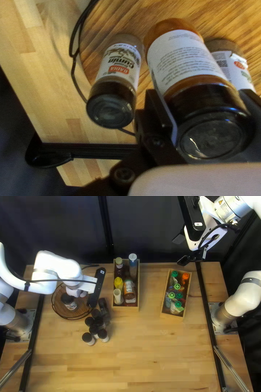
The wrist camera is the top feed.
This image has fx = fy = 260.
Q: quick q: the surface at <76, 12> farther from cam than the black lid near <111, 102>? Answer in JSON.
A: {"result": true}
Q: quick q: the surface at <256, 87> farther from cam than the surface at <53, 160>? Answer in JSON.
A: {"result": false}
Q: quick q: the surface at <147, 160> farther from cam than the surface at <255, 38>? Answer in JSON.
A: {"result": false}
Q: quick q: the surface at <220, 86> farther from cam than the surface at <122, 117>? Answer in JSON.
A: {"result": false}
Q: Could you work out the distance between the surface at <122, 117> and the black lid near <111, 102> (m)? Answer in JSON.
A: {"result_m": 0.019}
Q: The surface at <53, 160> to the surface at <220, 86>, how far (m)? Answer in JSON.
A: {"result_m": 0.407}
